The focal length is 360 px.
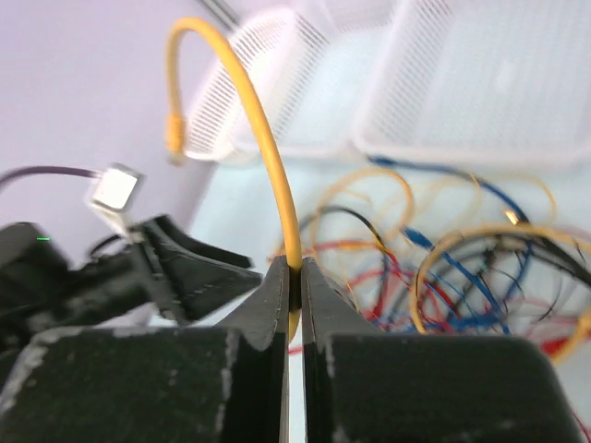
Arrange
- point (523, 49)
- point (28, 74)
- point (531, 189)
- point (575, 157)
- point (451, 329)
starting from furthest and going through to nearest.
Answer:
point (28, 74) > point (523, 49) > point (531, 189) > point (451, 329) > point (575, 157)

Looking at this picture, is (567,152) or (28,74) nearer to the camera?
(567,152)

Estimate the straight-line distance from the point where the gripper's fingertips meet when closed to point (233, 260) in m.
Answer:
0.284

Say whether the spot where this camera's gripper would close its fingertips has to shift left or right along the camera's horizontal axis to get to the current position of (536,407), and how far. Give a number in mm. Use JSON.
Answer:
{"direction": "right", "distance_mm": 21}

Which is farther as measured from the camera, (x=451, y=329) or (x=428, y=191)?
(x=428, y=191)

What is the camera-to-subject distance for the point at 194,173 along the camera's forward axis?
0.860 m

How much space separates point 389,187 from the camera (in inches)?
20.77

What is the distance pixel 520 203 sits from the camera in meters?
0.411

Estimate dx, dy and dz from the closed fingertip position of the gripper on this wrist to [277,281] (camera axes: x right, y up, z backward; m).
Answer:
(-0.006, -0.001, 0.038)

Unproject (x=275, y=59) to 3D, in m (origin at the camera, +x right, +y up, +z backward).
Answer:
(-0.045, 0.308, -0.673)

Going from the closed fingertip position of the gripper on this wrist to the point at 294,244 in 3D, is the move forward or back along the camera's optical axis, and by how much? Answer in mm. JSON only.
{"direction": "back", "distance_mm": 21}

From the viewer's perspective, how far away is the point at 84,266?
1.145 ft

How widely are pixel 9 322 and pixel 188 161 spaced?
58.5 centimetres

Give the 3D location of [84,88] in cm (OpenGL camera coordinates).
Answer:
(-40.5, 25.6, -67.2)

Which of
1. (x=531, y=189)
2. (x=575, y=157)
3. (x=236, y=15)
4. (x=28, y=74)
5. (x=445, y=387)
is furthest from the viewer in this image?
(x=236, y=15)

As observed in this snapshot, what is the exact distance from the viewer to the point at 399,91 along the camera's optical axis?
49.1 centimetres

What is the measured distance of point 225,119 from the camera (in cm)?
86.8

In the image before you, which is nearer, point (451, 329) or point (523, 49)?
point (451, 329)

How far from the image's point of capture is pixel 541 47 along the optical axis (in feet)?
1.486

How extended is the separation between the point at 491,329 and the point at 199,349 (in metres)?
0.403

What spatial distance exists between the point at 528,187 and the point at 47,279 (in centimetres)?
50.3

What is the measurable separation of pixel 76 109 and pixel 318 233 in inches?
20.12

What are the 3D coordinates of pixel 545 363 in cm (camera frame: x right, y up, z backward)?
(2.3, -1.3, -3.3)

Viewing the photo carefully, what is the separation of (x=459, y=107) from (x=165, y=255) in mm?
425

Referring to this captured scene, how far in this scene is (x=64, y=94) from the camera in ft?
2.134

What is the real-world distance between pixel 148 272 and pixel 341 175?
364 mm

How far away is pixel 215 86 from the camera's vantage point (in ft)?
2.761
